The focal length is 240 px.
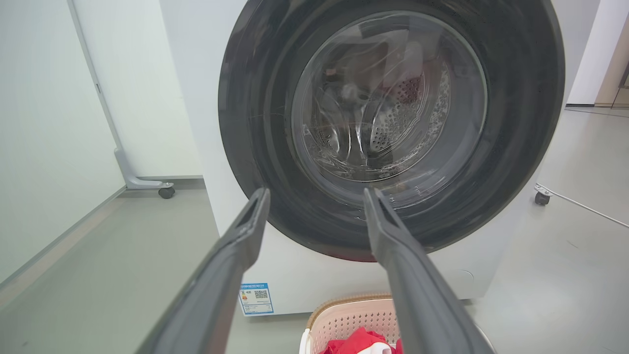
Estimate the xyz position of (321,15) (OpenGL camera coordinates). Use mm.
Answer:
(6, 204, -278)

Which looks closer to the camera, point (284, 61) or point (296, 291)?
point (284, 61)

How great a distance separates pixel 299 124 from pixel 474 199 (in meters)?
0.327

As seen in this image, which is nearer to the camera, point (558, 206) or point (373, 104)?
point (373, 104)

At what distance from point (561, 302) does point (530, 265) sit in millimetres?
137

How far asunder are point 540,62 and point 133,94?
112.9 centimetres

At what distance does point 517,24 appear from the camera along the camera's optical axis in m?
0.280

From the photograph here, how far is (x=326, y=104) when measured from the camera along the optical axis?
370 millimetres

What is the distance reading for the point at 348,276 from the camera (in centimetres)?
52.9

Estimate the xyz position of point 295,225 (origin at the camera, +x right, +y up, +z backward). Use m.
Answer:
(-0.036, -0.066, -0.420)

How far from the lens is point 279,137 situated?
359mm

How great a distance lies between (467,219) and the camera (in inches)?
16.61

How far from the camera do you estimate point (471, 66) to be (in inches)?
13.03

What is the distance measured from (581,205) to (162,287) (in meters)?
1.679

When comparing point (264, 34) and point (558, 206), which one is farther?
point (558, 206)

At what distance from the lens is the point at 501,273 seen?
2.430 feet

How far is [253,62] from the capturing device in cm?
29.2
